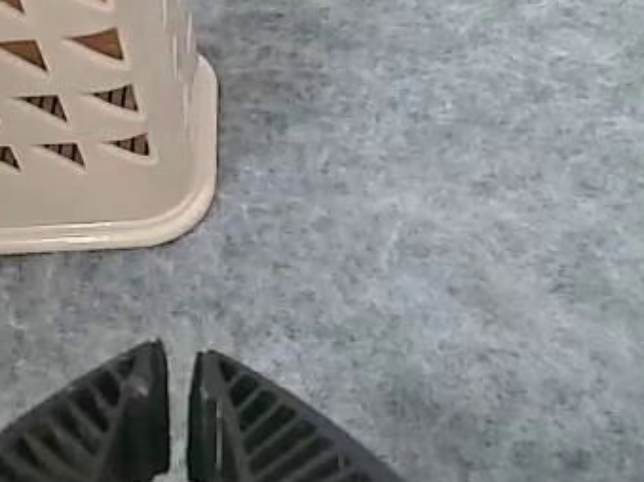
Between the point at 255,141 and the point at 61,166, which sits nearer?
the point at 61,166

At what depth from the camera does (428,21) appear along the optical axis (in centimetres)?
25.4

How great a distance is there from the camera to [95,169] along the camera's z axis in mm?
193

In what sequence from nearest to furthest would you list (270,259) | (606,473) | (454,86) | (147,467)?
1. (147,467)
2. (606,473)
3. (270,259)
4. (454,86)

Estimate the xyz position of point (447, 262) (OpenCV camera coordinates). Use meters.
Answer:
(0.030, 0.005, 0.210)

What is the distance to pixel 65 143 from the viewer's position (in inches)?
7.50

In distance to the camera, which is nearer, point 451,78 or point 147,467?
point 147,467

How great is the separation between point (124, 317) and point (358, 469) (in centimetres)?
11.4

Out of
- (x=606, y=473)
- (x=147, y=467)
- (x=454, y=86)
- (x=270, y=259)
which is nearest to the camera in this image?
(x=147, y=467)

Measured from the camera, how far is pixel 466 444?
0.613 ft

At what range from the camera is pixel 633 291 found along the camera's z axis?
0.671 feet

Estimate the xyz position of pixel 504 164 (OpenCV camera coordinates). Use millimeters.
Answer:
(46, -20, 225)

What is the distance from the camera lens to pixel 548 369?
0.640 feet

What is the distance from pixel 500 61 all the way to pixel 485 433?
108mm

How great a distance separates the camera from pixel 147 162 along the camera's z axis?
194 mm

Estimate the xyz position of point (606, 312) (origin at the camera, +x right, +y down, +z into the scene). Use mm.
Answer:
(63, 16, 202)

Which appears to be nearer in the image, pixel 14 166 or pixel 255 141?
pixel 14 166

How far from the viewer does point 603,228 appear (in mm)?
214

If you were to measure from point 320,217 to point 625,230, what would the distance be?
0.237 feet

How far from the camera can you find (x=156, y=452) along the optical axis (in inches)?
4.71

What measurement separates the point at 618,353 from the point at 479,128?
0.069 metres

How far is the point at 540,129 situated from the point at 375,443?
0.096 m

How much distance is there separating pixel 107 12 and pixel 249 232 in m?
0.076
